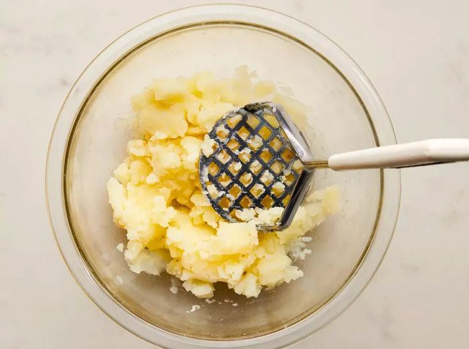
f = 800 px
How far is point (70, 183) from me, looking through this camera? No need to be exact.
Answer:
Roughly 57 cm from the viewpoint.
How far does the mashed potato at (181, 201) lie from the point of view of this shot? No need to be exact.
Answer:
About 57 cm.
Less than 90 cm from the camera: is that where the perforated metal plate at (246, 163) is? True or false?
Answer:
true
What is the distance between the camera and point (277, 262)? No need to be exact.
Answer:
Estimated at 56 cm.
Estimate how far from the lens point (161, 87) is. No need to be exact.
Answer:
Close to 55 cm.
How far off is point (387, 44) from whoever took this picture? No need to be exact.
Answer:
It's 62 cm away.
